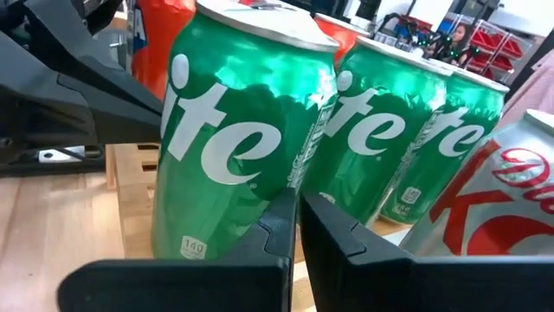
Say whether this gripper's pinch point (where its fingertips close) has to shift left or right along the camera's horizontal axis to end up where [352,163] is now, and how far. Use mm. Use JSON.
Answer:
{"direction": "right", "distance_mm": 31}

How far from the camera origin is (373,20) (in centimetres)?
366.7

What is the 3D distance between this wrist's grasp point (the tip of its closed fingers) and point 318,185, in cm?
6.1

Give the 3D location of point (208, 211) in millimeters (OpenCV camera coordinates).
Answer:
(-25, 22, 106)

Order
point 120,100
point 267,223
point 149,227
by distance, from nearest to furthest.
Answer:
point 267,223 → point 120,100 → point 149,227

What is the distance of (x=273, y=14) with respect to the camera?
0.301 feet

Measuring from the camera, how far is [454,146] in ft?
0.608

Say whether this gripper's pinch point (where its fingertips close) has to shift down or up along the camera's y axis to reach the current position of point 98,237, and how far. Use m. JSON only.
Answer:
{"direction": "down", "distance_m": 0.079}

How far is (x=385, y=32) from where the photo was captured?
3450 millimetres

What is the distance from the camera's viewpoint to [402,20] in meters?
3.493

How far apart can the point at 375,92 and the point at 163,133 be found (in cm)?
9.7

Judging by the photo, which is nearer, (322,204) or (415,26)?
(322,204)

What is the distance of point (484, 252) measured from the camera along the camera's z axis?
0.096 m

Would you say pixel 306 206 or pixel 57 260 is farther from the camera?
pixel 57 260

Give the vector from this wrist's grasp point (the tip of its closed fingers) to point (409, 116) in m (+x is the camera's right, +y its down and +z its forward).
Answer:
(0.054, -0.036, 0.027)

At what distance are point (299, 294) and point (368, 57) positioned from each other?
12.8 centimetres

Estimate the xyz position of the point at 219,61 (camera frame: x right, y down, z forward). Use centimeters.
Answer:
(-1.6, -2.7, 8.3)

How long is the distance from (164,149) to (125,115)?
0.034 m

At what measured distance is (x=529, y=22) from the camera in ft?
13.131

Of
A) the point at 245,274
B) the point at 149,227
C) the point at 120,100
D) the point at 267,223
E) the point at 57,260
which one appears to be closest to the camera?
the point at 245,274

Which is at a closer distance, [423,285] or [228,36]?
[423,285]

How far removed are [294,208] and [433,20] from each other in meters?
4.605

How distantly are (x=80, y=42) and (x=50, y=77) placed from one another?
0.078 ft

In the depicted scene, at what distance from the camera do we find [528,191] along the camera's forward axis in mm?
87

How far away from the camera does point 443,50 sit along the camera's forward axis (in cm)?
331.2

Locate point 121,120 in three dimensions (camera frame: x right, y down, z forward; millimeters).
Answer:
(-69, -15, 126)

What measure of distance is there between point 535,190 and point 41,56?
0.653 feet
